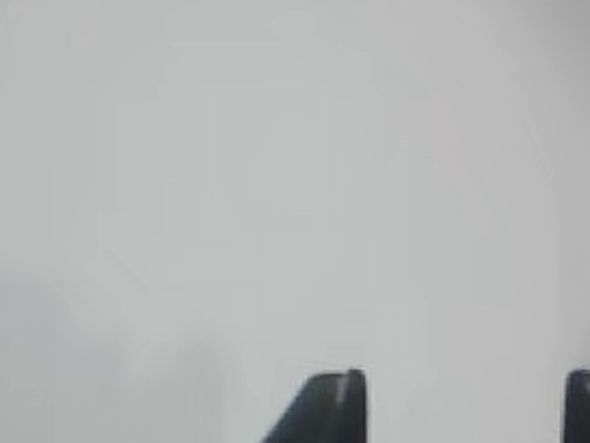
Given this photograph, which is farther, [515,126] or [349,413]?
[515,126]

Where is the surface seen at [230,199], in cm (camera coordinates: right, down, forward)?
(-2.4, -0.8, 40.8)

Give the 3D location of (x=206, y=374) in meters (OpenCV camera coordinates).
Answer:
(-0.029, 0.051, 0.367)

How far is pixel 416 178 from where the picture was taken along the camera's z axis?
1.302 feet

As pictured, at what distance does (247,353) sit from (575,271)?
0.381 ft

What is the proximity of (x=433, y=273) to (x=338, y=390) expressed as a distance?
26.4 centimetres

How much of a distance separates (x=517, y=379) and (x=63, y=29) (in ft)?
0.851

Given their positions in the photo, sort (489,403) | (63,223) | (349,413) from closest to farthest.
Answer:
(349,413) < (489,403) < (63,223)

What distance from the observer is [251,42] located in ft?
1.496

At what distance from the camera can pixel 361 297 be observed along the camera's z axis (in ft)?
1.221

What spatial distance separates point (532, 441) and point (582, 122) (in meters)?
0.130

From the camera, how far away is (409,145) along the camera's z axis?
406 mm

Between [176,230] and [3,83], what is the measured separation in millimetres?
117

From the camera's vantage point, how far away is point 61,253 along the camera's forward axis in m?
0.408

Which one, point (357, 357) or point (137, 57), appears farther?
point (137, 57)

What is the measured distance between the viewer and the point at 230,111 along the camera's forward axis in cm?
43.4

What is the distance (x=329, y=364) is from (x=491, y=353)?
0.054 m

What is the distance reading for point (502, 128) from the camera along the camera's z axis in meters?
0.401

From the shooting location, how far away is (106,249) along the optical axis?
0.406m

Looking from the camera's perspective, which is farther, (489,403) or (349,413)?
(489,403)

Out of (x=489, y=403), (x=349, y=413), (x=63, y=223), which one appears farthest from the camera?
(x=63, y=223)

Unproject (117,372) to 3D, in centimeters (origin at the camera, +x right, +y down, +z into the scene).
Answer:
(-5.9, 5.1, 37.4)

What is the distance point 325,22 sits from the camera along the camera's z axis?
1.492ft
